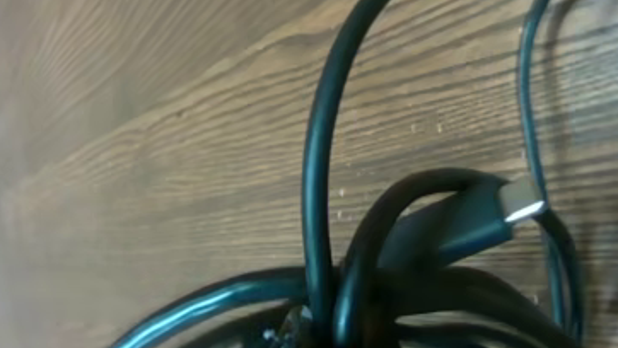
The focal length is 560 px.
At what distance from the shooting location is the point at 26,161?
65.7 cm

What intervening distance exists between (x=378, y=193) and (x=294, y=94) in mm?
67

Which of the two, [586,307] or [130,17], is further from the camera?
[130,17]

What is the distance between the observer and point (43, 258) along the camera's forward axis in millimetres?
659

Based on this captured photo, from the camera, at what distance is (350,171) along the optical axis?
9.75 inches

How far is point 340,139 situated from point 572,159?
107 millimetres

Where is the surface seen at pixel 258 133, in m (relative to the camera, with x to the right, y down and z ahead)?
(-0.026, -0.022, 0.298)

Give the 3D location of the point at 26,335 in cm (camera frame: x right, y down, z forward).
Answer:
(-37.2, 21.2, 77.8)

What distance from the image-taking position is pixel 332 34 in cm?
24.2

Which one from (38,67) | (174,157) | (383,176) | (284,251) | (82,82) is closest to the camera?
(383,176)

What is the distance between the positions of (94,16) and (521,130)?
372mm

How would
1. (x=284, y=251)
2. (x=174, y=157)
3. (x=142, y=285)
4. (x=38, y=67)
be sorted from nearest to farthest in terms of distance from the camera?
(x=284, y=251), (x=174, y=157), (x=142, y=285), (x=38, y=67)

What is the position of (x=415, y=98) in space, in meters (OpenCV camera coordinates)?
(0.042, -0.030, 0.213)

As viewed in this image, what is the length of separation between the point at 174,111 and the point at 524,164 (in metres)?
0.244

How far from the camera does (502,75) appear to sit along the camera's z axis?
0.183 m

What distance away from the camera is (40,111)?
0.589m

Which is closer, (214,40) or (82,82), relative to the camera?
(214,40)

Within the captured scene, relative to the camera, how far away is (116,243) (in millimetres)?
479

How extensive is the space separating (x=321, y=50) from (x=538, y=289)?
13.6 cm

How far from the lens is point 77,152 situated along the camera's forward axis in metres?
0.520

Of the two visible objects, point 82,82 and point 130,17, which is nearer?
point 130,17

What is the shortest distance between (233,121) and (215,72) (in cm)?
3.1

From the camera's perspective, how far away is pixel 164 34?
35.9 cm
